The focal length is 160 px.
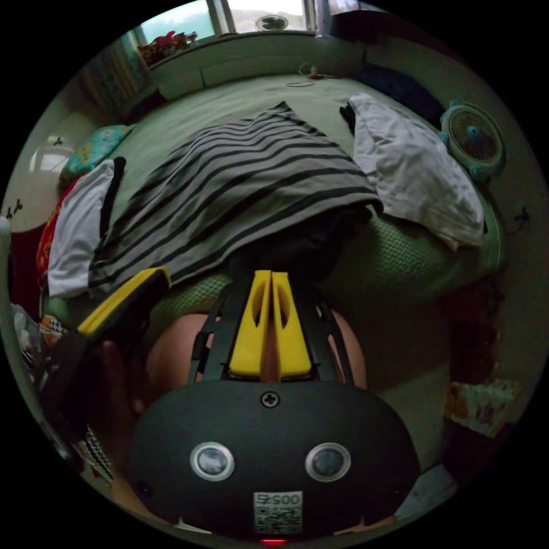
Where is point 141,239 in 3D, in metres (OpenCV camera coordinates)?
(-0.288, -0.084, 0.263)

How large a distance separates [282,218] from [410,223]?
0.742ft

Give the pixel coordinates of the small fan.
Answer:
[472,140]

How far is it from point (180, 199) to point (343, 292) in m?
0.329

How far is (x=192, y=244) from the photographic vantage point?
0.778 ft

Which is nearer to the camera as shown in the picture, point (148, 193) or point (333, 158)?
point (333, 158)

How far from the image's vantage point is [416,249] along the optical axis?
0.670 ft

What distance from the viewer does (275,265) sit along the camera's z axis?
18.9cm

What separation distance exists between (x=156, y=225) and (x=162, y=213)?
0.027m

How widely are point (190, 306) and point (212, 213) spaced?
0.492 ft

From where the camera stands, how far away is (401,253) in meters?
0.207

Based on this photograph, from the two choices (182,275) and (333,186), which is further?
(182,275)

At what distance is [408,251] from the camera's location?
8.10 inches

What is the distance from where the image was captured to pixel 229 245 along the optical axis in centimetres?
20.9

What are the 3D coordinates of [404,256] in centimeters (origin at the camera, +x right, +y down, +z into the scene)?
(20.5, -3.5, 20.6)

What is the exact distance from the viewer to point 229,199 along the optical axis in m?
0.201

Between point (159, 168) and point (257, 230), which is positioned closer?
point (257, 230)

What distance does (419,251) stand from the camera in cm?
20.4
